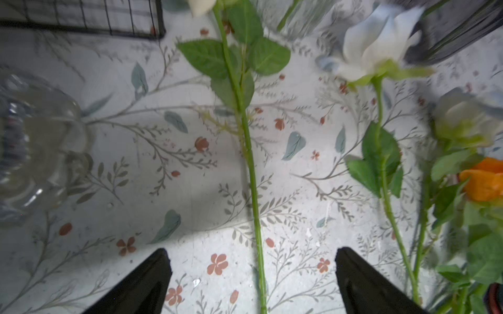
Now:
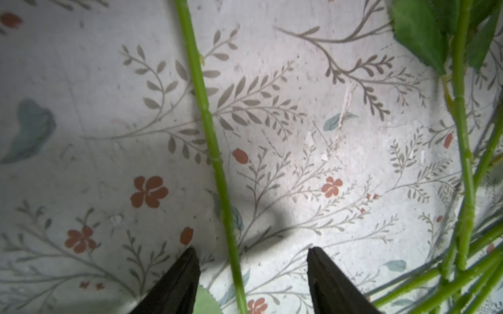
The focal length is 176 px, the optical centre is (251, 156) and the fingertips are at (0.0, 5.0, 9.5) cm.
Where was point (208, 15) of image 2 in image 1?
[259, 169]
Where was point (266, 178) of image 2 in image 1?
[283, 257]
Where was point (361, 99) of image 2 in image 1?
[337, 209]
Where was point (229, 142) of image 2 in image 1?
[264, 233]
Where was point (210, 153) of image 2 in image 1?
[255, 239]
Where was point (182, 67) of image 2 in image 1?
[245, 193]
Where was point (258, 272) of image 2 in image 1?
out of view
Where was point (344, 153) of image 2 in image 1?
[329, 242]
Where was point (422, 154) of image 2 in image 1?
[379, 244]
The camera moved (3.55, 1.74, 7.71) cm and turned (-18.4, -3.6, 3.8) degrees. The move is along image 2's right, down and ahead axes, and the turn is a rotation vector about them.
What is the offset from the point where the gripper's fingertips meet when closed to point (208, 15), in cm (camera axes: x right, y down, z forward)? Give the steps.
In image 1: (259, 169)
Lens distortion: small, but non-square pixels can throw off triangulation
Depth ≈ 7.8 cm
Right of the camera ≈ -1.9 cm
Down from the camera ≈ -5.9 cm
Offset = (right, down, depth) − fingertips = (-1.9, -5.9, 7.8) − (0.0, 5.0, 9.5) = (-1.9, -10.9, -1.7) cm
Is that point where the fingertips would close? no
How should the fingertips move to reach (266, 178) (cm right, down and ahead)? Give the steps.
In image 1: (283, 257)
Lens distortion: small
With the camera's turn undone = (283, 257) rotated by (18.4, 3.6, -3.8) degrees = (295, 190)
Parallax in x = 295 − 266 = 29 px
Pixels from centre = 295 − 251 = 44 px
Depth = (focal length × move right − pixels from centre × move ahead) ÷ parallax = (176 × 3.55 − 44 × 7.71) ÷ 29 = (624.8 − 339.24) ÷ 29 = 285.56 ÷ 29 = 9.8 cm
Right of the camera = (x − centre x) × depth ÷ focal length = (266 − 251) × 9.8 ÷ 176 = 0.8 cm
Down from the camera = (y − centre y) × depth ÷ focal length = (178 − 156) × 9.8 ÷ 176 = 1.2 cm
Offset = (right, down, depth) − fingertips = (0.8, 1.2, 9.8) − (0.0, 5.0, 9.5) = (0.8, -3.8, 0.3) cm
Is that point where the fingertips would close? no
